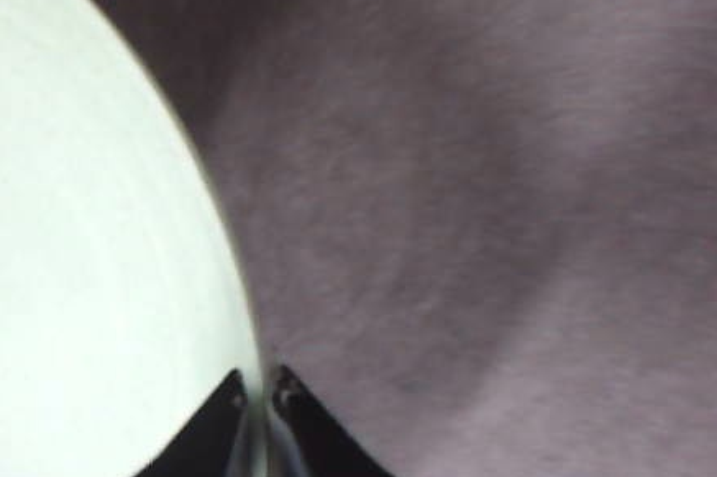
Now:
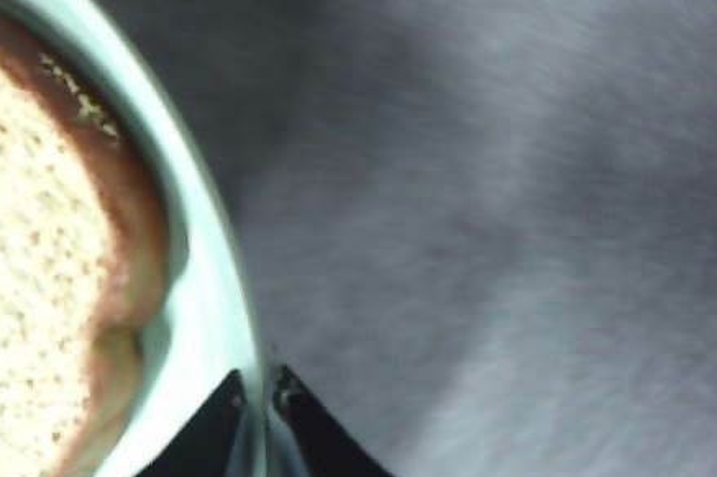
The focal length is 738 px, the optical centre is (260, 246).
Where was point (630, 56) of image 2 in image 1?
[462, 5]
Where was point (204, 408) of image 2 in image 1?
on the gripper
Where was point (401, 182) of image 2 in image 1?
[299, 90]
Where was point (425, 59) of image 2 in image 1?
out of view
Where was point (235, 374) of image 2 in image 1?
on the gripper
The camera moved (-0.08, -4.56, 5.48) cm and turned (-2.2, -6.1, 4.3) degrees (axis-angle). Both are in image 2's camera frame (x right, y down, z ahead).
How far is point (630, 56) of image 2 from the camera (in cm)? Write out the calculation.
In image 1: (462, 5)
Lens distortion: small
Without the rotation = (462, 5) rotated by (2.2, 6.1, -4.3) degrees = (532, -54)
Shift in y = -54 − 56 = -110 px
Pixels from centre = -54 − 246 = -300 px
Depth = (focal length × move down − pixels from centre × move ahead) ÷ shift = (738 × (-4.56) − (-300) × 5.48) ÷ (-110) = (-3365.28 − (-1644)) ÷ (-110) = -1721.28 ÷ (-110) = 15.6 cm
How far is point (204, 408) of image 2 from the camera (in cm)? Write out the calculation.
In image 1: it moves with the camera, so can't triangulate
Estimated depth ≈ 11.2 cm
